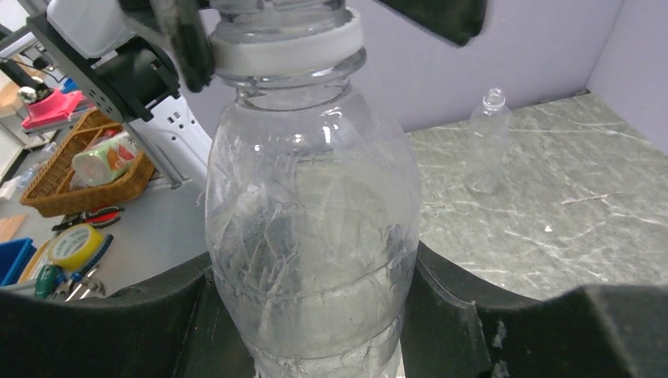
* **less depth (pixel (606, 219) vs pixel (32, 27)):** Pixel (32, 27).
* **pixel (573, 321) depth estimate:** 4 cm.
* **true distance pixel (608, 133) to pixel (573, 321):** 85 cm.
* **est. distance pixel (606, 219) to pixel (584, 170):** 11 cm.
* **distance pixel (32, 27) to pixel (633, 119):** 98 cm.
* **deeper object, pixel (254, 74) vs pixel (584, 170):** Pixel (584, 170).
